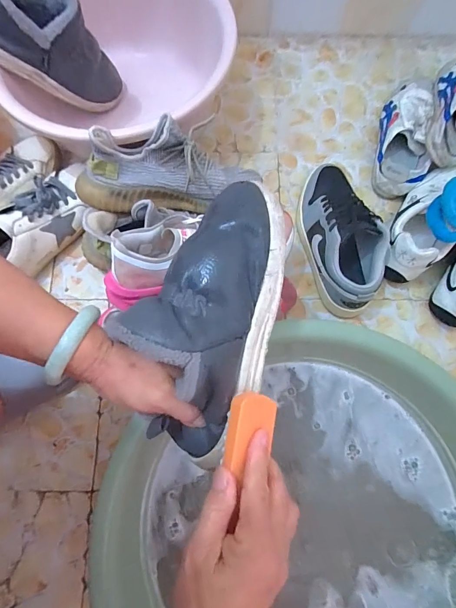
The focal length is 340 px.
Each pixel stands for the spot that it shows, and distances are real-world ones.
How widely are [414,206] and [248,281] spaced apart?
389mm

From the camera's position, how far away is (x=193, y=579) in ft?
0.755

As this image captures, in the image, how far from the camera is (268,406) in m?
0.297

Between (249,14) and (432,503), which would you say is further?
(249,14)

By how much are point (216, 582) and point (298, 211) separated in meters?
0.535

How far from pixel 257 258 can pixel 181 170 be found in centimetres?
29.8

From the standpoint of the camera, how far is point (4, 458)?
0.515 meters

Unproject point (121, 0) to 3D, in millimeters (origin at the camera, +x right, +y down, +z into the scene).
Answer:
(-193, -551, 621)

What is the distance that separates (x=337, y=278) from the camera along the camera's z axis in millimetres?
512

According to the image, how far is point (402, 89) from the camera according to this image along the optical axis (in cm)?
63.6

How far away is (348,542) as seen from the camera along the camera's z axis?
39.9 centimetres

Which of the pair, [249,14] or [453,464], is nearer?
[453,464]

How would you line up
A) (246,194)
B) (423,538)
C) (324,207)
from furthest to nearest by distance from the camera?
1. (324,207)
2. (423,538)
3. (246,194)

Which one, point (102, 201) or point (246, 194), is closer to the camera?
point (246, 194)

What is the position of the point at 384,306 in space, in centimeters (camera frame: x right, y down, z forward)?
(26.4, 0.4, 57.6)

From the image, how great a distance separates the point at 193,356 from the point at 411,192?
53.9cm

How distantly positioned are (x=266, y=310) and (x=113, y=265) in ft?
0.741

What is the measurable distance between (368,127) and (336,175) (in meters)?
0.178

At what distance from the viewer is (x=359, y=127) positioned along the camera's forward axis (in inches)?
26.23

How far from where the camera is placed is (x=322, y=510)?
40.9 cm

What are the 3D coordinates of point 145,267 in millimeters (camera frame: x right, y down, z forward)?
(-103, -46, 429)

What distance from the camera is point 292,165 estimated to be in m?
0.649

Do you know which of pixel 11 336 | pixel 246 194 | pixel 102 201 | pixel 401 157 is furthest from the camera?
pixel 401 157
